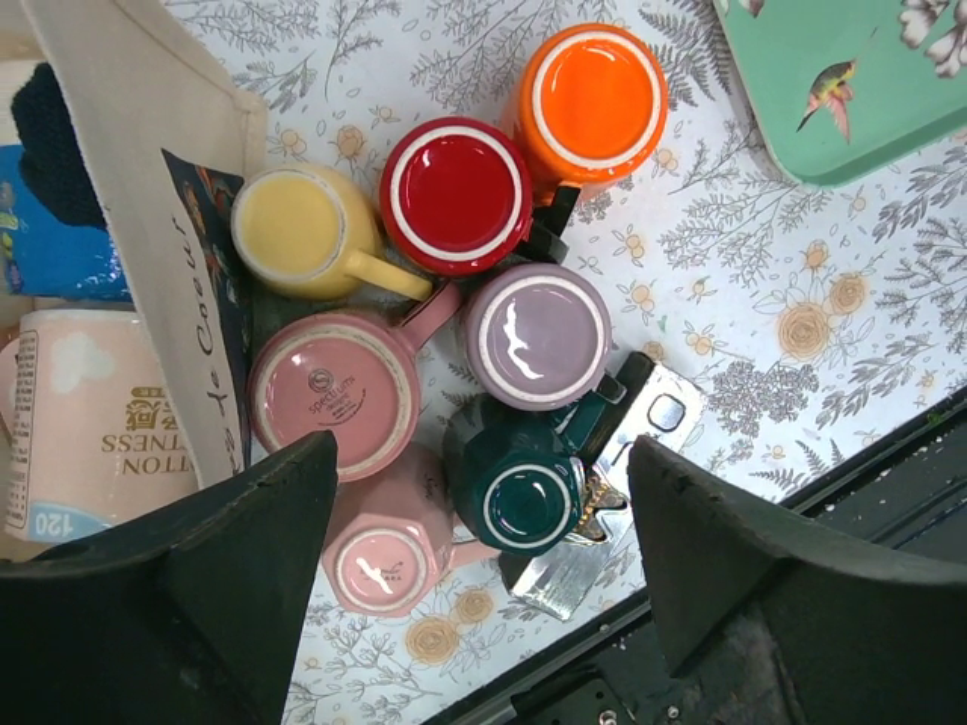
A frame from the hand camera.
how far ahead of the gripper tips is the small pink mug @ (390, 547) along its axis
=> 1.8 inches.
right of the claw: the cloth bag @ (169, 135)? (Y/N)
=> N.
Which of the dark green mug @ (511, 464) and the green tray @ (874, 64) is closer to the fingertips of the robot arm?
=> The dark green mug.
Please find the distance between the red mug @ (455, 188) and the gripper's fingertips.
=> 7.8 inches.
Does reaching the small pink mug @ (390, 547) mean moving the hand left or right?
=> Left.
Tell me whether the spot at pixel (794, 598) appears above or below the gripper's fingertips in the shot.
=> Below.
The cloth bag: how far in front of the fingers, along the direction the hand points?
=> 6.1 inches.
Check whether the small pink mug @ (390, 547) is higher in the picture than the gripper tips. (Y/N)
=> N.
